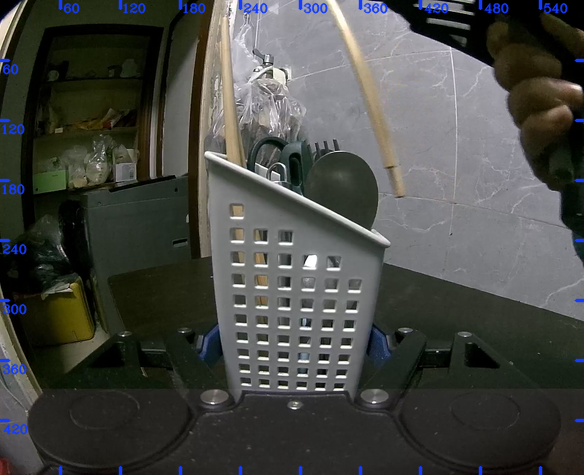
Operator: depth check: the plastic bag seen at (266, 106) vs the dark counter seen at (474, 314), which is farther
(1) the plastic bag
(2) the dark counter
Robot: 1
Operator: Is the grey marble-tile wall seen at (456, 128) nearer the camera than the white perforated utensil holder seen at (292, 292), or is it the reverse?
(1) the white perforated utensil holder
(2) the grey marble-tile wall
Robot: 1
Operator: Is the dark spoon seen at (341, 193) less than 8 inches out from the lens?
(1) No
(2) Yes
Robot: 2
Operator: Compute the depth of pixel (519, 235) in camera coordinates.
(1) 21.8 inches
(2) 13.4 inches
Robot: 2
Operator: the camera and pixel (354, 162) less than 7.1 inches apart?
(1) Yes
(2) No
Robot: 1
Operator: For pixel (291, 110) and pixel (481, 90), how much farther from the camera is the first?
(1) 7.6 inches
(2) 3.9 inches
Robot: 1
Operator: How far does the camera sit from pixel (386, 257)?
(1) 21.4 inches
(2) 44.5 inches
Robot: 1
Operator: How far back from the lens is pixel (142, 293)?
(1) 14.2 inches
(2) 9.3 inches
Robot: 1
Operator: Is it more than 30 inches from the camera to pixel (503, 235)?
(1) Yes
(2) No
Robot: 2
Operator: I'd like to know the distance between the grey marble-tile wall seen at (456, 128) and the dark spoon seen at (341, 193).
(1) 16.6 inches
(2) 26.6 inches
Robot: 1
